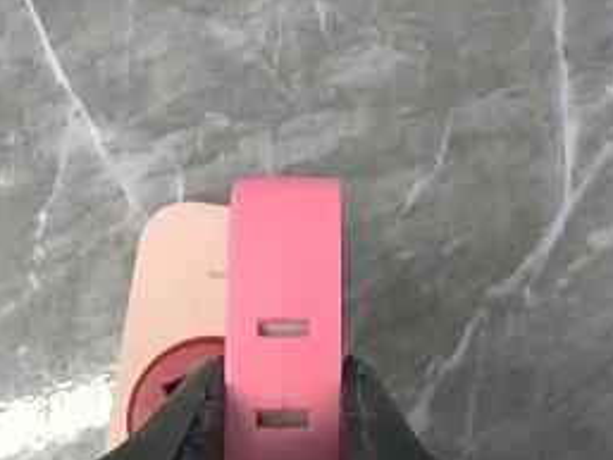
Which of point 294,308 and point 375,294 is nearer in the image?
point 294,308

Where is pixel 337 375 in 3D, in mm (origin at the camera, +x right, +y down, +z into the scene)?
(4, 21, 131)

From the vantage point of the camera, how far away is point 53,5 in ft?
0.83

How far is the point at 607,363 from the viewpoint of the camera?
0.770ft

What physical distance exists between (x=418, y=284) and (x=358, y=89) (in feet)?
0.18

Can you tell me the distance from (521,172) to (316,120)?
5.5 cm

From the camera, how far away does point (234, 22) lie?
25.2 cm

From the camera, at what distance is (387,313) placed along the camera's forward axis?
0.780 feet

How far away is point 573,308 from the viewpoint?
0.24 metres

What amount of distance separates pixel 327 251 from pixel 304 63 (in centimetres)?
12.3

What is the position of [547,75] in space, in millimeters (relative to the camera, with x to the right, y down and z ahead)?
(63, -41, 248)

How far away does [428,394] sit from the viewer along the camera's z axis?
0.768ft

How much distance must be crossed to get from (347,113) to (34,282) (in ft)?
0.30

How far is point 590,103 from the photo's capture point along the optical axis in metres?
0.25

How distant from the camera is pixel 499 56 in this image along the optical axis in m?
0.25

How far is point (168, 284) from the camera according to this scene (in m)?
0.22

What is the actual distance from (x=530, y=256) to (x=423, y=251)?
0.090 feet

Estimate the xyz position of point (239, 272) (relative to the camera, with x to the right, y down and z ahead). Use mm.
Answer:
(-10, 6, 135)

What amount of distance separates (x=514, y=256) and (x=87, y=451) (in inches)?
4.67
